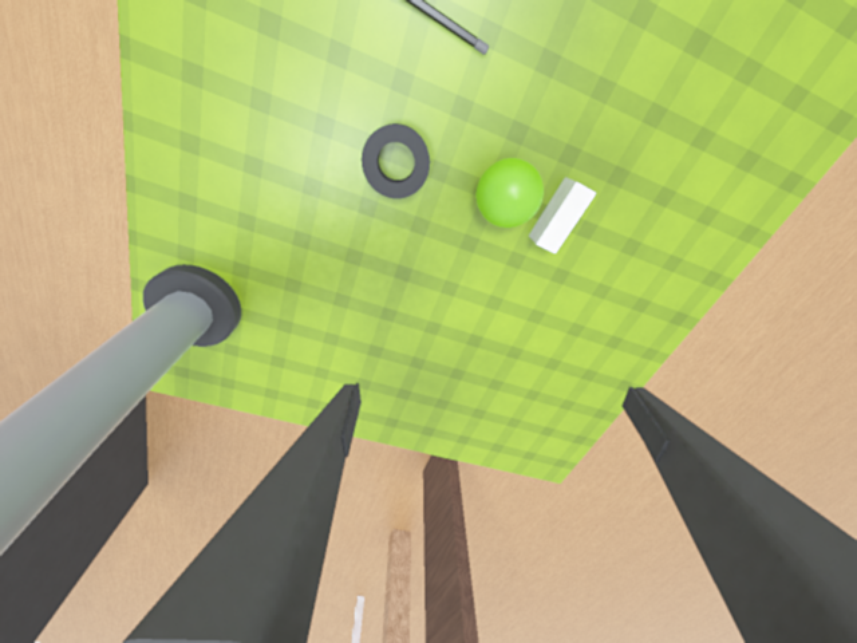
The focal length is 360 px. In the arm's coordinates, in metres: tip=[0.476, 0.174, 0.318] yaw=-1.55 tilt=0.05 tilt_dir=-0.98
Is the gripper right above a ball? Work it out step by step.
Ball: pixel (509, 193)
Where the gripper would land: (443, 209)
Gap right in the picture ~ 0.049 m
Gap up in the picture ~ 0.025 m
Picture right, in the arm's axes = (cos(yaw), sin(yaw)) = (cos(-1.55), sin(-1.55)) = (0.021, -1.000)
Picture up, in the arm's axes = (-sin(yaw), cos(yaw)) = (1.000, 0.021)
Move = gap right * picture right + gap up * picture up = 0.049 * (0.021, -1.000) + 0.025 * (1.000, 0.021) = (0.026, -0.048) m
New position = tip + move = (0.476, 0.174) + (0.026, -0.048) = (0.502, 0.126) m
Length of the move = sqrt(0.026**2 + (-0.048)**2) = 0.055 m
Lined up (within 0.02 m)? 0.055 >= 0.02, so no
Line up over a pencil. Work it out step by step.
Pencil: pixel (449, 24)
Where the gripper would land: (443, 209)
Gap right in the picture ~ 0.000 m
Gap up in the picture ~ 0.137 m
Picture right, in the arm's axes = (cos(yaw), sin(yaw)) = (cos(-1.55), sin(-1.55)) = (0.021, -1.000)
Picture up, in the arm's axes = (-sin(yaw), cos(yaw)) = (1.000, 0.021)
Move = gap right * picture right + gap up * picture up = 0.000 * (0.021, -1.000) + 0.137 * (1.000, 0.021) = (0.137, 0.003) m
New position = tip + move = (0.476, 0.174) + (0.137, 0.003) = (0.613, 0.177) m
Length of the move = sqrt(0.137**2 + 0.003**2) = 0.137 m
Lined up before moving (within 0.02 m)? 0.137 >= 0.02, so no
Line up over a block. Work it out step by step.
Block: pixel (561, 215)
Where the gripper would land: (443, 209)
Gap right in the picture ~ 0.104 m
Gap up in the picture ~ 0.002 m
Picture right, in the arm's axes = (cos(yaw), sin(yaw)) = (cos(-1.55), sin(-1.55)) = (0.021, -1.000)
Picture up, in the arm's axes = (-sin(yaw), cos(yaw)) = (1.000, 0.021)
Move = gap right * picture right + gap up * picture up = 0.104 * (0.021, -1.000) + 0.002 * (1.000, 0.021) = (0.004, -0.104) m
New position = tip + move = (0.476, 0.174) + (0.004, -0.104) = (0.480, 0.070) m
Length of the move = sqrt(0.004**2 + (-0.104)**2) = 0.104 m
Lined up before moving (within 0.02 m)? 0.104 >= 0.02, so no
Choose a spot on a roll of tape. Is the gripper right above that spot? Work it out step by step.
Roll of tape: pixel (391, 184)
Where the gripper would land: (443, 209)
Gap right in the picture ~ -0.047 m
Gap up in the picture ~ 0.026 m
Picture right, in the arm's axes = (cos(yaw), sin(yaw)) = (cos(-1.55), sin(-1.55)) = (0.021, -1.000)
Picture up, in the arm's axes = (-sin(yaw), cos(yaw)) = (1.000, 0.021)
Move = gap right * picture right + gap up * picture up = -0.047 * (0.021, -1.000) + 0.026 * (1.000, 0.021) = (0.025, 0.048) m
New position = tip + move = (0.476, 0.174) + (0.025, 0.048) = (0.501, 0.222) m
Length of the move = sqrt(0.025**2 + 0.048**2) = 0.054 m
Lined up (within 0.02 m)? 0.054 >= 0.02, so no
